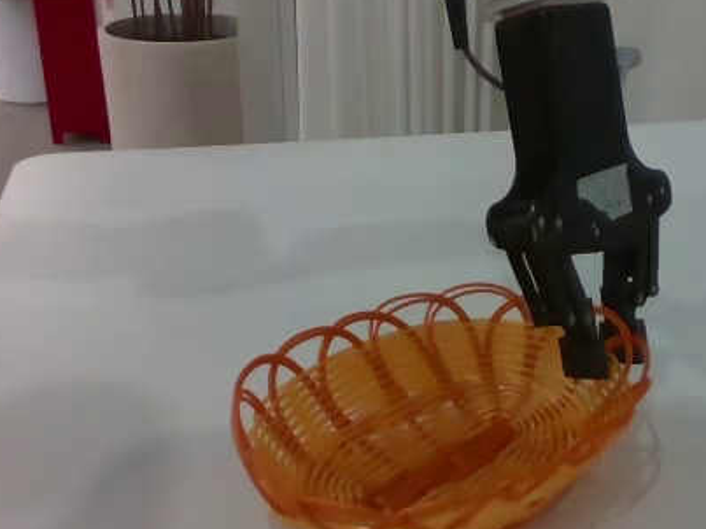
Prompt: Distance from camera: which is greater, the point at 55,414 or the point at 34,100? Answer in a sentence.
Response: Of the point at 55,414 and the point at 34,100, the more distant from the viewpoint is the point at 34,100.

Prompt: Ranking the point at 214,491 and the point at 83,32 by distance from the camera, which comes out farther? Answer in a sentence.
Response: For the point at 214,491 versus the point at 83,32, the deeper object is the point at 83,32.

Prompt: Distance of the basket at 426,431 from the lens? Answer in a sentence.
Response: The range from the camera to the basket at 426,431 is 17.7 in.

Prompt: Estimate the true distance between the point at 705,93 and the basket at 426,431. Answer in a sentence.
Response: The distance separating the point at 705,93 and the basket at 426,431 is roughly 27.2 in.

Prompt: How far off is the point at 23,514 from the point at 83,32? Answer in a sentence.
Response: The actual distance between the point at 83,32 and the point at 23,514 is close to 105.1 in.

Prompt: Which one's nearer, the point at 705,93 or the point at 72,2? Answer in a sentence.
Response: Of the two, the point at 705,93 and the point at 72,2, the one nearest the camera is the point at 705,93.

